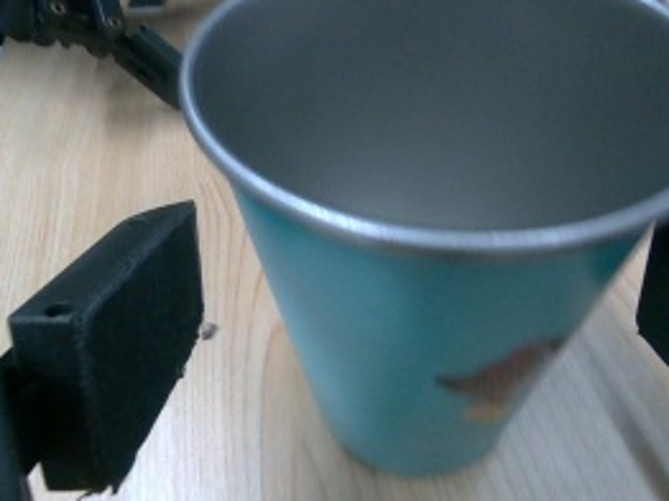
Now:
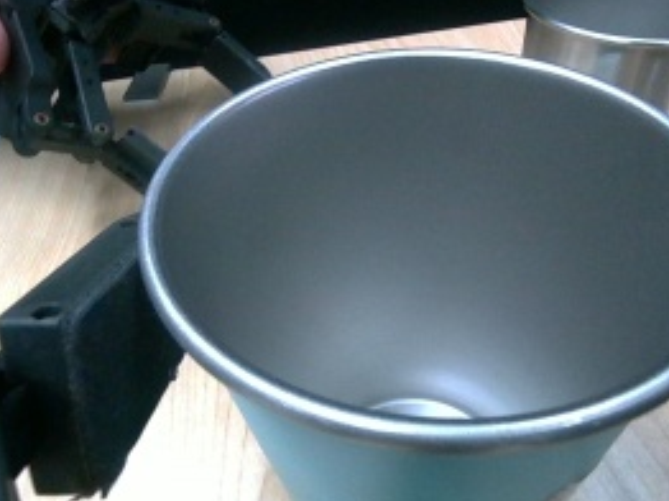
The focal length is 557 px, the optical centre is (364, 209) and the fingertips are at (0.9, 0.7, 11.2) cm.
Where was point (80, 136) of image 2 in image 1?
[93, 29]
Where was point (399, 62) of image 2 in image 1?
out of view
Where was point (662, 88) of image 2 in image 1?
out of view
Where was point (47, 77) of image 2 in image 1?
out of view
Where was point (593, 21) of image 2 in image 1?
out of view
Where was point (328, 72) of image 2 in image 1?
out of view
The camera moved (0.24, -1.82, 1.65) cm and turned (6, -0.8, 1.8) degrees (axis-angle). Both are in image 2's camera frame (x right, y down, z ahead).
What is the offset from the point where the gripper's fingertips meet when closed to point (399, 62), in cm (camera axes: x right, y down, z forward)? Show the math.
In image 1: out of view, so can't triangulate
Depth ≈ 11.2 cm
Right of the camera = (x - centre x) · depth / focal length = (399 - 364) · 11.2 / 557 = 0.7 cm
Down from the camera = (y - centre y) · depth / focal length = (62 - 209) · 11.2 / 557 = -3.0 cm
Offset = (right, down, depth) - fingertips = (0.7, -3.0, 11.2) - (0.9, 0.7, 11.2) = (-0.2, -3.7, 0.0) cm
Would closing now pinch that exact spot? no
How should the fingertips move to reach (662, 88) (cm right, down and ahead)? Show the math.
In image 1: out of view, so can't triangulate
Depth ≈ 19.0 cm
Right of the camera ≈ 10.3 cm
Down from the camera ≈ -4.2 cm
Offset = (right, down, depth) - fingertips = (10.3, -4.2, 19.0) - (0.9, 0.7, 11.2) = (9.4, -4.9, 7.8) cm
Would closing now pinch that exact spot? no
